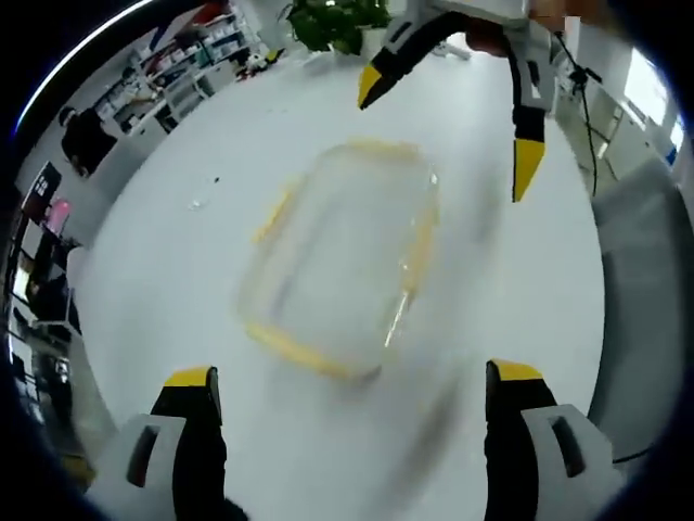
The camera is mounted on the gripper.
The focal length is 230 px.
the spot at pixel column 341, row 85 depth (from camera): 40.7 centimetres.
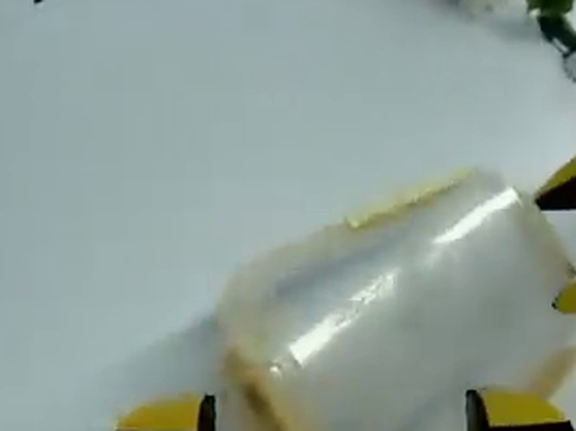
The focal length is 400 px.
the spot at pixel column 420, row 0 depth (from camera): 44.2 centimetres.
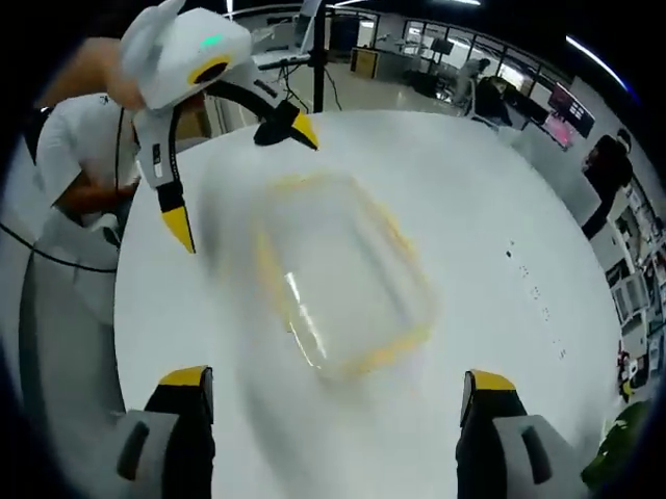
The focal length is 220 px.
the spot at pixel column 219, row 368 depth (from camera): 17.9 centimetres.
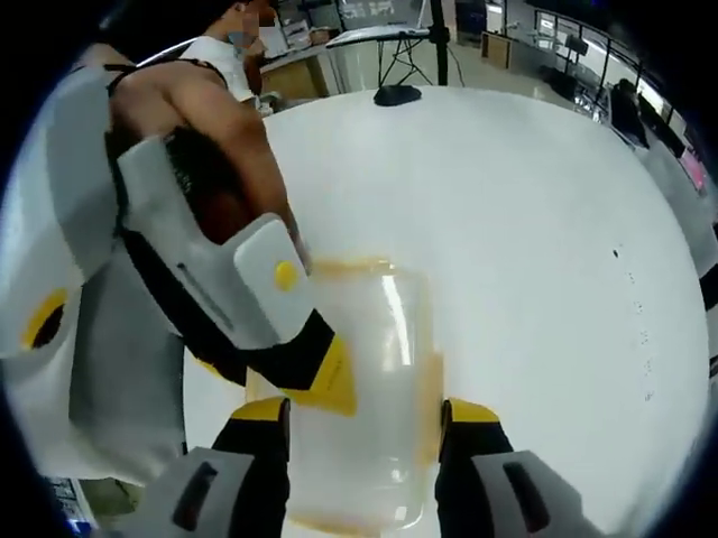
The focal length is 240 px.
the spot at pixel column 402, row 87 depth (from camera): 35.8 centimetres.
